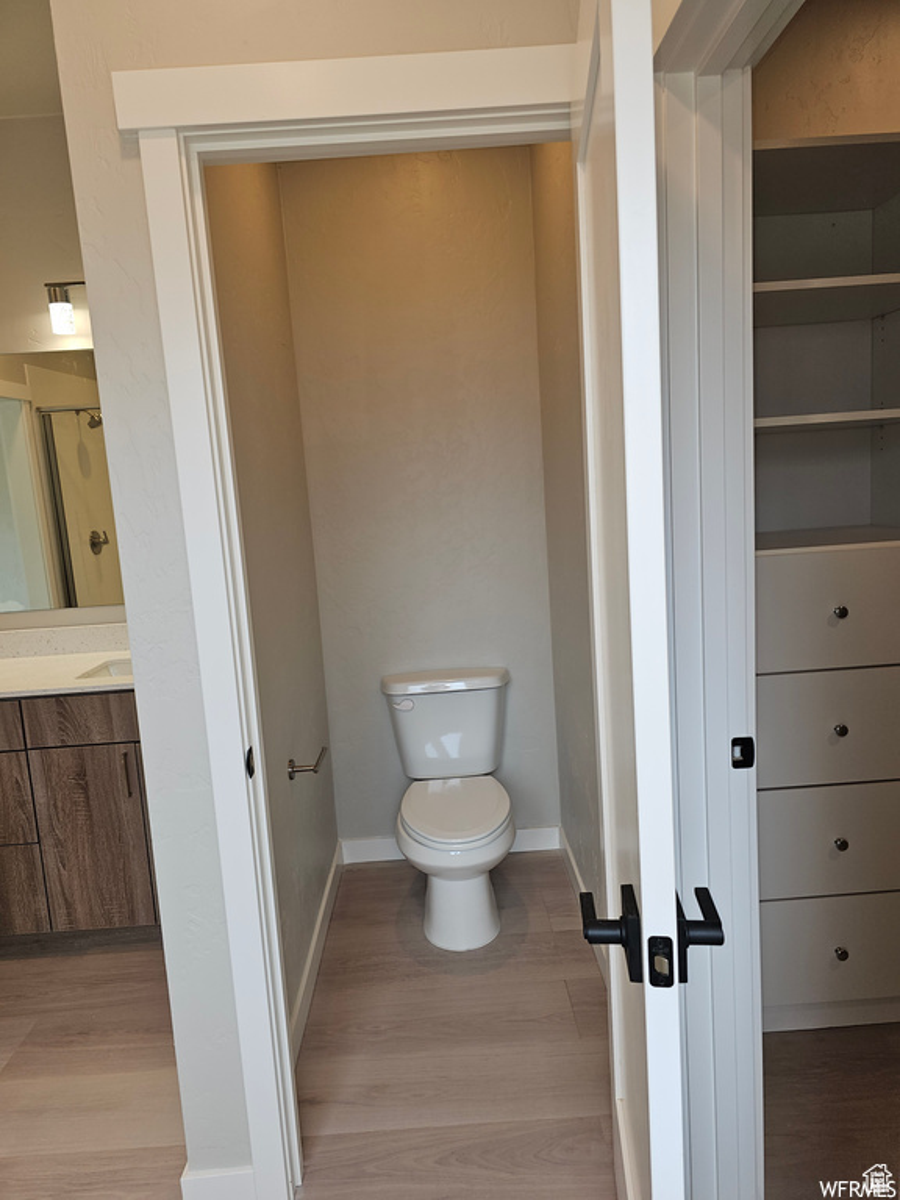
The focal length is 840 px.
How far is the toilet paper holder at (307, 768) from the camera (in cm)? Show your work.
Opposite edges: (286, 772), (325, 757)
Physical size ≈ 11.4 cm
Size in the image = √((325 − 286)² + (772 − 757)²) = 42 px
Distance = focal length × physical size / size in the image = 840 × 11.4 / 42 = 228.0 cm
